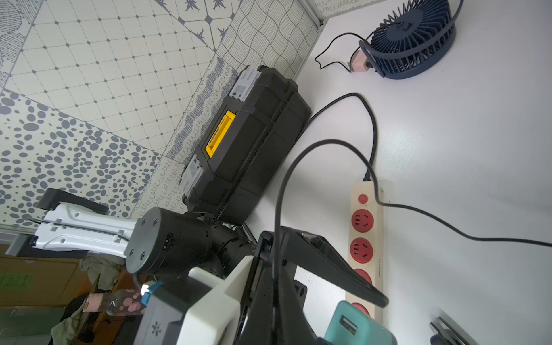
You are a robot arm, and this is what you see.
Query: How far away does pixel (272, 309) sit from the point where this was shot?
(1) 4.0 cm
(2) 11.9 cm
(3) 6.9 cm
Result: (3)
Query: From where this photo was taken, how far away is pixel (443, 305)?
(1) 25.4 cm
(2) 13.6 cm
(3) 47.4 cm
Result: (1)
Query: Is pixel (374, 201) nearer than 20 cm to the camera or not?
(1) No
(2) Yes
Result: (1)
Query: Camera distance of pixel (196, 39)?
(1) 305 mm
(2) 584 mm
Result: (2)
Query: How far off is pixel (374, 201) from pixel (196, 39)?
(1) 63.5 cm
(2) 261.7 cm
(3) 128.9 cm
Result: (1)
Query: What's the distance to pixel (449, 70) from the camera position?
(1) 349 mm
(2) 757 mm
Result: (1)
